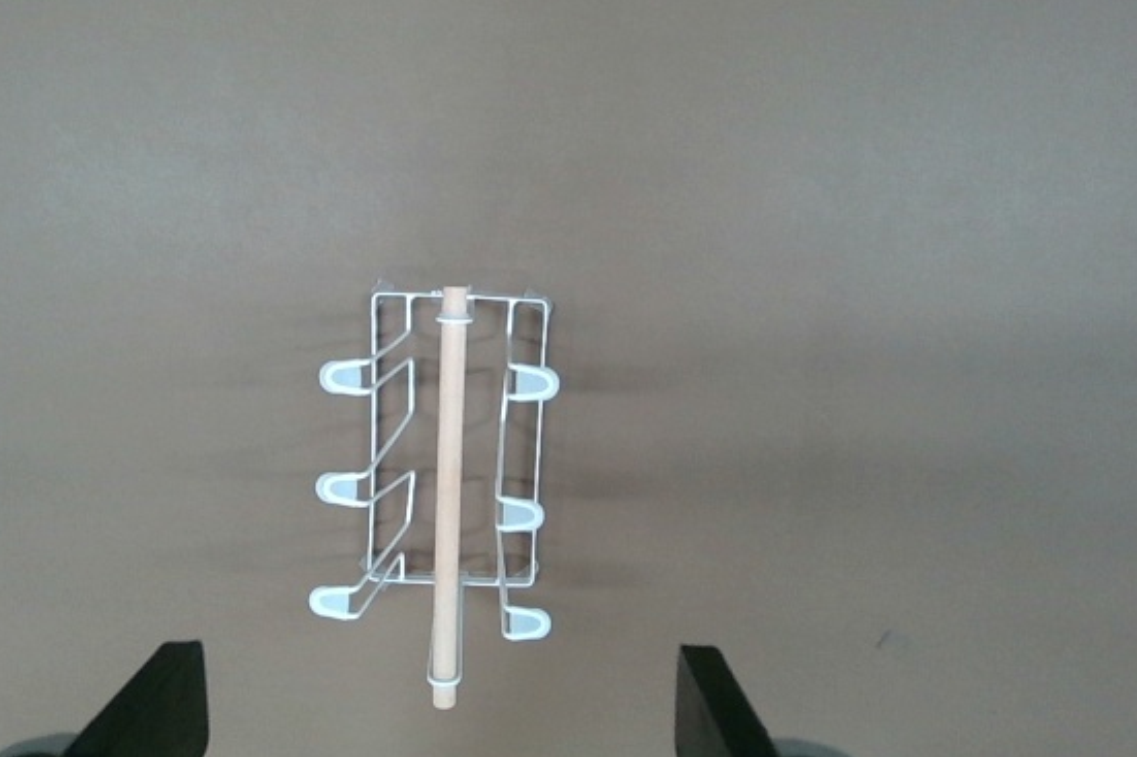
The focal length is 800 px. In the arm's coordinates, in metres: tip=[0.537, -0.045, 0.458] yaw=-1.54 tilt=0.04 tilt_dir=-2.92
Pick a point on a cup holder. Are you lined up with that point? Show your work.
Cup holder: pixel (440, 485)
Where the gripper would land: (474, 395)
Gap right in the image ≈ -0.017 m
Gap up in the image ≈ -0.029 m
Image right, in the arm's axes = (cos(yaw), sin(yaw)) = (cos(-1.54), sin(-1.54)) = (0.031, -1.000)
Image up, in the arm's axes = (-sin(yaw), cos(yaw)) = (1.000, 0.031)
Move = gap right × image right + gap up × image up = -0.017 × (0.031, -1.000) + (-0.029) × (1.000, 0.031) = (-0.030, 0.016) m
Target = tip + move = (0.537, -0.045) + (-0.030, 0.016) = (0.507, -0.029) m
Length of the move = √((-0.030)² + 0.016²) = 0.034 m
Lined up (within 0.02 m)? 0.034 ≥ 0.02, so no
